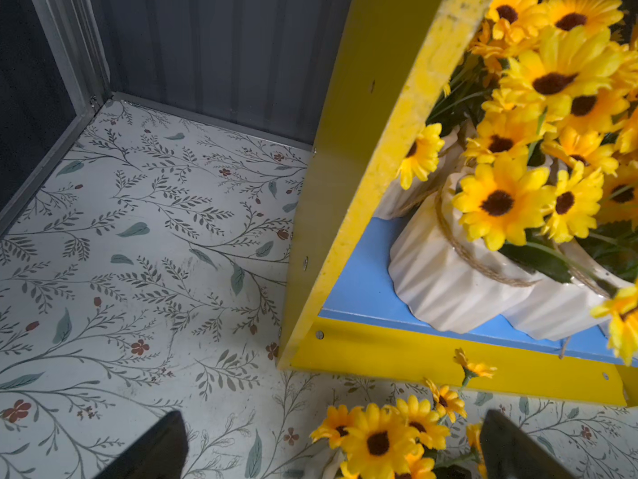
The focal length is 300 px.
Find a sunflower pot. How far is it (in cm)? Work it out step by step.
Position in the image: (453, 297)
Endpoints: (418, 209), (491, 317)
Size in pixels = sqrt((491 - 418)^2 + (317 - 209)^2) = 130 px
True size ≈ 8.4 cm
Distance = focal length * true size / size in pixels = 300 * 8.4 / 130 = 19.4 cm
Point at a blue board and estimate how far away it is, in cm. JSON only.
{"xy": [363, 300], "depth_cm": 22.3}
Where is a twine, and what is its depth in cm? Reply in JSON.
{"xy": [516, 283], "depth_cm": 17.9}
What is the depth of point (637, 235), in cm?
18.1
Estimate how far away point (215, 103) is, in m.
0.505
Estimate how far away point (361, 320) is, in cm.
22.0
